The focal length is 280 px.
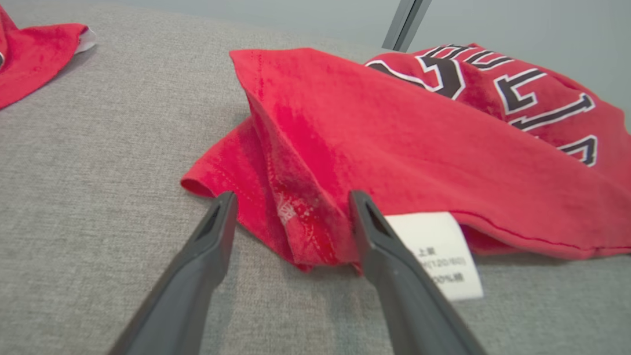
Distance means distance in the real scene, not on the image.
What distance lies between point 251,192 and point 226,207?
44 millimetres

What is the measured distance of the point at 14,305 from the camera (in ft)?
0.30

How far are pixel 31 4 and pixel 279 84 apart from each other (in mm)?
318

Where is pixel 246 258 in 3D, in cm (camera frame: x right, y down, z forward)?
(-3.0, 3.6, 12.4)

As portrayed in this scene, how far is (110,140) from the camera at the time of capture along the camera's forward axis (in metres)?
0.15

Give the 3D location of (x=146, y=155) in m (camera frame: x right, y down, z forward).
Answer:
(-0.090, -0.012, 0.146)

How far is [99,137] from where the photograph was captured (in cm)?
14.7

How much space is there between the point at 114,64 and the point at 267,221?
17.5 centimetres

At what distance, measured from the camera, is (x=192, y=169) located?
133 mm

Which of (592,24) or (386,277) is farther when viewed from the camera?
(592,24)

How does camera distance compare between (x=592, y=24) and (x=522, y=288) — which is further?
(x=592, y=24)

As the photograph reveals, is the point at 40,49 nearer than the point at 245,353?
No

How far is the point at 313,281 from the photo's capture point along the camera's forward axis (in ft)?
0.41

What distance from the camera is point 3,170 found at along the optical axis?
0.400 feet

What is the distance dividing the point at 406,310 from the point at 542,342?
0.12m

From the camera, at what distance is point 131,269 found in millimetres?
110

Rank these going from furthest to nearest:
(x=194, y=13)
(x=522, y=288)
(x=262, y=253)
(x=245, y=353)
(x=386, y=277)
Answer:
(x=194, y=13) > (x=522, y=288) > (x=262, y=253) > (x=245, y=353) > (x=386, y=277)

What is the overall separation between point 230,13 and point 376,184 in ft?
1.90

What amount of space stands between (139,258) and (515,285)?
0.18 m

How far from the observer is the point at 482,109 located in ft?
0.63

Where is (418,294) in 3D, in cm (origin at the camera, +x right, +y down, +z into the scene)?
(2.4, 2.7, 6.7)

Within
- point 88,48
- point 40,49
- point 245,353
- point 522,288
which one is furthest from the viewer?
point 88,48

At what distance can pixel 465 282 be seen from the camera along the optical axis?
0.308 ft
